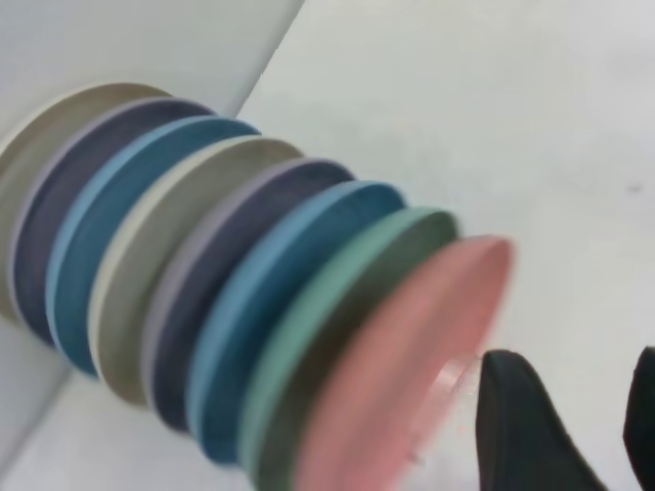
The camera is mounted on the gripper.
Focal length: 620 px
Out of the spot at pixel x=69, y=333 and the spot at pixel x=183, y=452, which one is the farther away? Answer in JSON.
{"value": "spot at pixel x=183, y=452"}

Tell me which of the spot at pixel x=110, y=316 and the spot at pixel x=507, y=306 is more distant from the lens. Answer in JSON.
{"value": "spot at pixel x=507, y=306"}

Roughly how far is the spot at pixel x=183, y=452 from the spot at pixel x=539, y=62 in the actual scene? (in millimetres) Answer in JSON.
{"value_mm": 432}

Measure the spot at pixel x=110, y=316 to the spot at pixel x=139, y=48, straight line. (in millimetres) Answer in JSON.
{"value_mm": 226}

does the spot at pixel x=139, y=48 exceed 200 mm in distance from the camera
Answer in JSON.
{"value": true}

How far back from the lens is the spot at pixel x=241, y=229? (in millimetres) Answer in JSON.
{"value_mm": 324}

